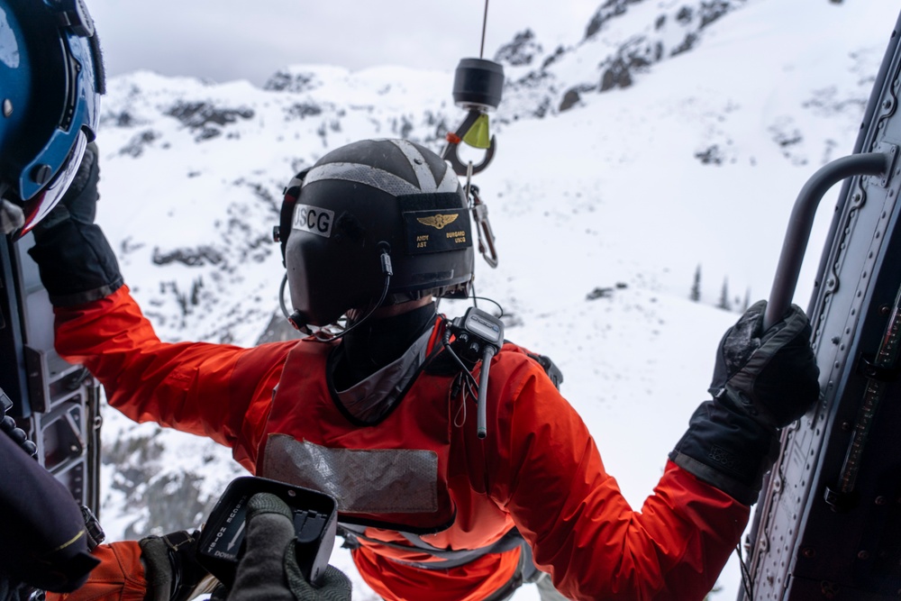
| range to the name tape on helmet at (437, 231) | 33.5 inches |
| camera-to-hoist cable ball weight at (477, 84) distance | 45.2 inches |
| distant one of the black glove at (750, 402), the spot at (184, 360) | the spot at (184, 360) |
| depth to the black helmet at (375, 228) | 32.3 inches |
| est. distance the name tape on helmet at (437, 231) to the black helmet at (375, 228) | 3.4 inches |
